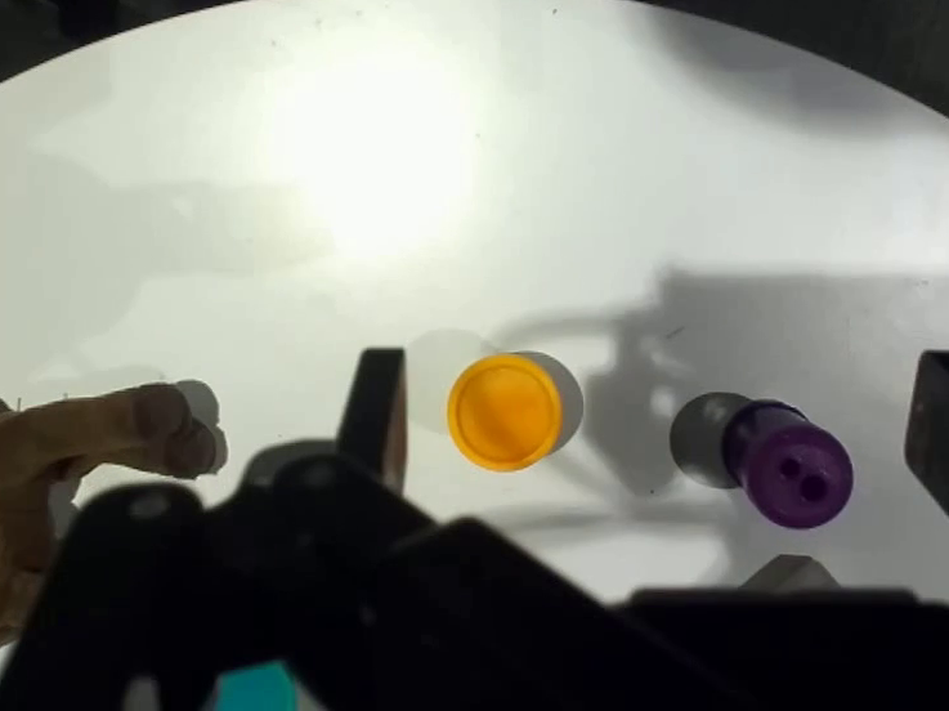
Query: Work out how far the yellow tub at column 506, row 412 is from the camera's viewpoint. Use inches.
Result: 15.9
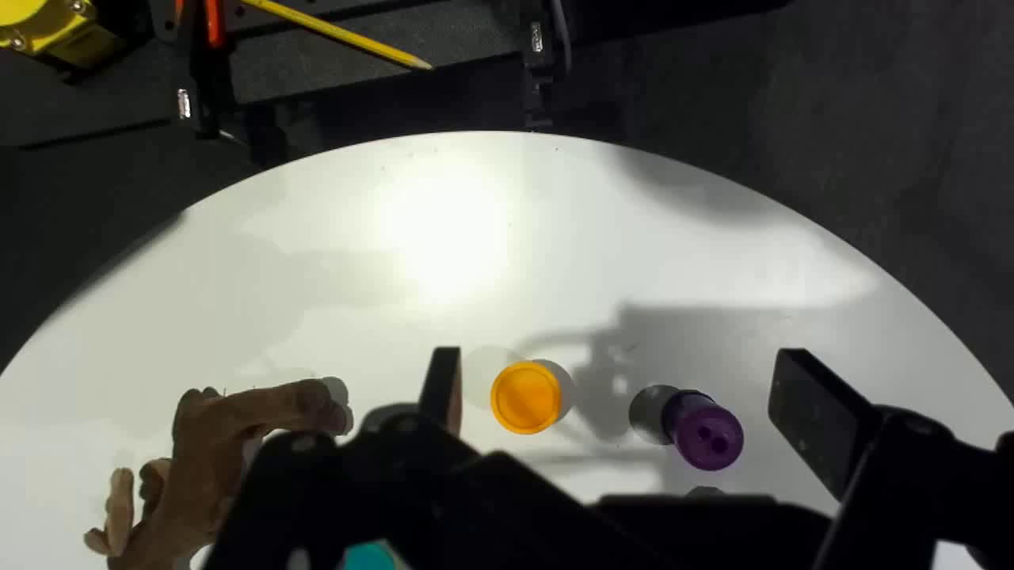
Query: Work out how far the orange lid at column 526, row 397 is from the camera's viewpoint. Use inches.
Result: 15.8
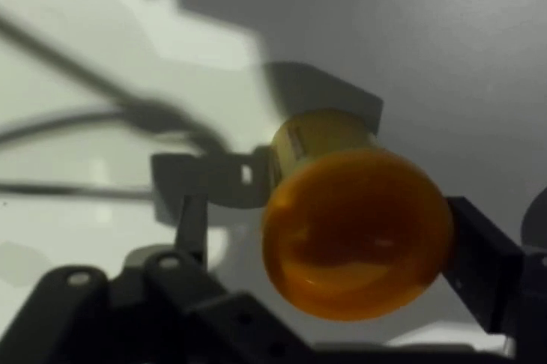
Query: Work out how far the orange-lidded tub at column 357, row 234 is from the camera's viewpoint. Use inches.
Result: 5.8
